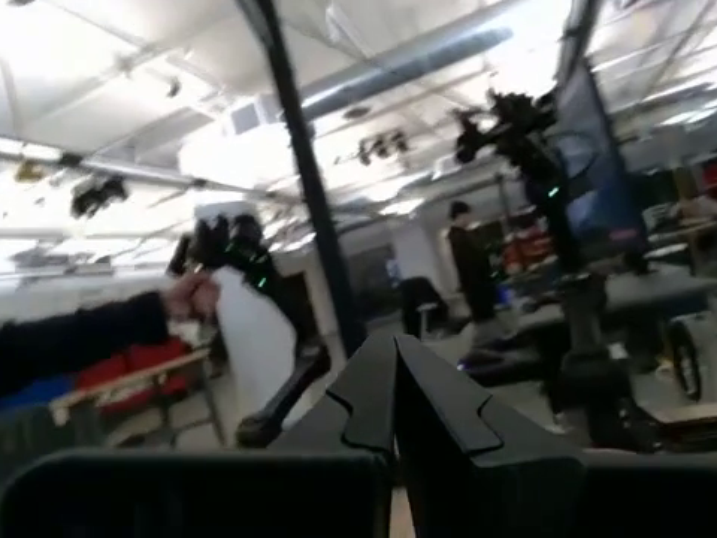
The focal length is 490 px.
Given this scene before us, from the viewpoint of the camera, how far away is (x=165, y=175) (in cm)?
412.2

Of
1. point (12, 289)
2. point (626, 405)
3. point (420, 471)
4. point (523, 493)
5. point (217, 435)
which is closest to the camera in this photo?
point (523, 493)

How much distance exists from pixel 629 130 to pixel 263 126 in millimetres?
4059

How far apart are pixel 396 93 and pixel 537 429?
4.873 meters

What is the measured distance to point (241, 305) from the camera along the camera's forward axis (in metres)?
4.415

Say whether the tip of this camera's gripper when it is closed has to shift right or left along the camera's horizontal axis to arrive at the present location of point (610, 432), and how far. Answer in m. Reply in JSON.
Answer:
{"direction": "right", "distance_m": 0.365}

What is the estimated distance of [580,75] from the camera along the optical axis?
1.202 meters

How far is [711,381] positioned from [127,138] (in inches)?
180.47

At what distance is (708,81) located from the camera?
17.361 feet

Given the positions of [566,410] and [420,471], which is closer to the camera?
[420,471]

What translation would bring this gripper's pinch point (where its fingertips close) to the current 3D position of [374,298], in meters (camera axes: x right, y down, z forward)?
(0.157, 0.299, 5.175)

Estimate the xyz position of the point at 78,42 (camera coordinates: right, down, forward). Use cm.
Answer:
(-168.2, -135.7, 286.5)

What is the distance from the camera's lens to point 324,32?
3691 mm

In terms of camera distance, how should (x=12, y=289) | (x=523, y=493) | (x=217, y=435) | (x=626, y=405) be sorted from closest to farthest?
(x=523, y=493)
(x=626, y=405)
(x=217, y=435)
(x=12, y=289)

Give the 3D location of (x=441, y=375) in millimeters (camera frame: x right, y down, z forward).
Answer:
(14, 18, 81)

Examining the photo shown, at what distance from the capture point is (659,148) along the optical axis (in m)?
5.372

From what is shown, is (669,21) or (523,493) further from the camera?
(669,21)

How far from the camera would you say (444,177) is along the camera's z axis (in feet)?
17.080

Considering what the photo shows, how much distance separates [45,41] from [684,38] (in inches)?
219.53

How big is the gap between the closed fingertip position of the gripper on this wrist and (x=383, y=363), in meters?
0.024

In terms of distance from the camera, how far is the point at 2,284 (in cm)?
445.8

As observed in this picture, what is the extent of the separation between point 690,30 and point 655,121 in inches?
36.27

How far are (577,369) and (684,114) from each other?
591.2 centimetres

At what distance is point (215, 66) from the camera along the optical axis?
3.568 m

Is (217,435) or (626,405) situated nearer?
(626,405)

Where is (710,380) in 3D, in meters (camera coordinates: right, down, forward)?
(2.248, 0.713, 3.107)

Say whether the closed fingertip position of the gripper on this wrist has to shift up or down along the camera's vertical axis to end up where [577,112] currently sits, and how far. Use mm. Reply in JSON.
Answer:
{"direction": "up", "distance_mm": 417}
